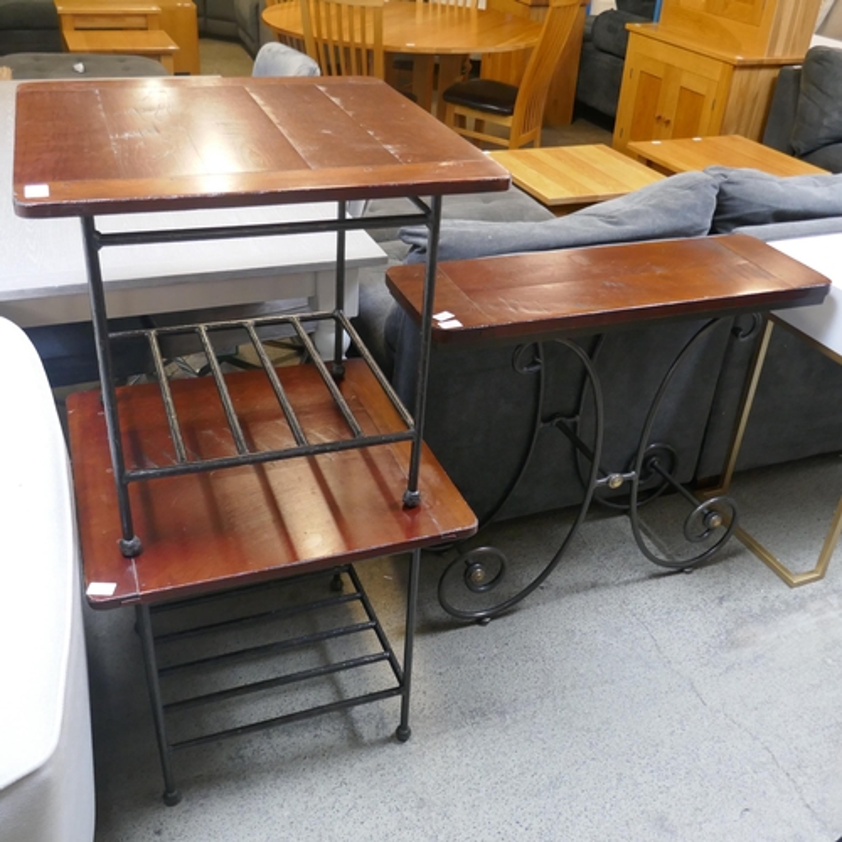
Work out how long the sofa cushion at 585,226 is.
Maybe 2.2 feet.

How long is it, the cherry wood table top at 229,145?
I'd say 2.4 feet.

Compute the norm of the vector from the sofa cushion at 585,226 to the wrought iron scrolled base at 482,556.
It's about 2.5 feet.

